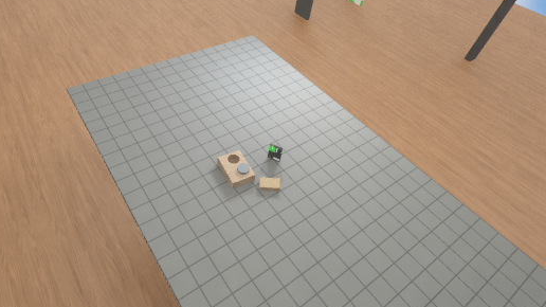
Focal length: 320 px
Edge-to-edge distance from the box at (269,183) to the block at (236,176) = 0.014 m
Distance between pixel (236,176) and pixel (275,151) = 0.151 m
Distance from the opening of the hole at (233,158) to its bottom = 0.020 m
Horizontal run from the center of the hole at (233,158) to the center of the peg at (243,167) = 0.049 m
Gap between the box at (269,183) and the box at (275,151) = 0.077 m
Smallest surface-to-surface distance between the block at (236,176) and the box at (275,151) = 0.081 m
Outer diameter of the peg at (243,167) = 0.037 m
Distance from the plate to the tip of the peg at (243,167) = 0.009 m
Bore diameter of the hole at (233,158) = 0.037 m
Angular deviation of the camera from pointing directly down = 42°
